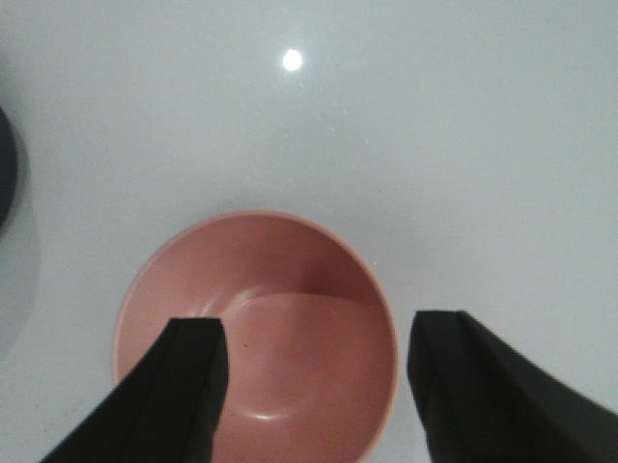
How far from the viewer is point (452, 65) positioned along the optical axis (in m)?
0.30

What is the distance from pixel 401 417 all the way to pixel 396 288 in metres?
0.07

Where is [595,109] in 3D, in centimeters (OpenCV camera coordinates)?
(16.6, -6.6, 28.1)

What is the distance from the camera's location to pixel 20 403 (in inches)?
11.08

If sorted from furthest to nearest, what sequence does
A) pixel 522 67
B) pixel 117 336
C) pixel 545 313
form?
1. pixel 522 67
2. pixel 545 313
3. pixel 117 336

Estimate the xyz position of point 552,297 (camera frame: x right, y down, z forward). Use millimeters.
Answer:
(132, 42, 262)

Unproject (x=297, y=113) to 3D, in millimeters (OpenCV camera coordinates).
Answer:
(-9, -69, 302)

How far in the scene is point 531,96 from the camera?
287mm

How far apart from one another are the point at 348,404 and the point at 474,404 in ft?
0.54

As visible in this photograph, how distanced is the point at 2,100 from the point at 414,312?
1.013 feet

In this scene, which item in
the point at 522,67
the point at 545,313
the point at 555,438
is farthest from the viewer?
the point at 522,67

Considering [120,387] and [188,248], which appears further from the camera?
[188,248]

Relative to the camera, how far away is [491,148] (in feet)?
0.93

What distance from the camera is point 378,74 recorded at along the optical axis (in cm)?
30.1

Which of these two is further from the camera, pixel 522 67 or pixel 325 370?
pixel 522 67

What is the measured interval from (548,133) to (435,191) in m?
0.07

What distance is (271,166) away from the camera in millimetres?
296

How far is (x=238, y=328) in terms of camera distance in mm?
269

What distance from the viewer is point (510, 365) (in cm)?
9.2

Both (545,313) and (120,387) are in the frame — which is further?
(545,313)

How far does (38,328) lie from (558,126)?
13.16 inches

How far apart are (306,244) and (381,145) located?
3.42 inches

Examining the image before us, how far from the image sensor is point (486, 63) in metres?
0.29
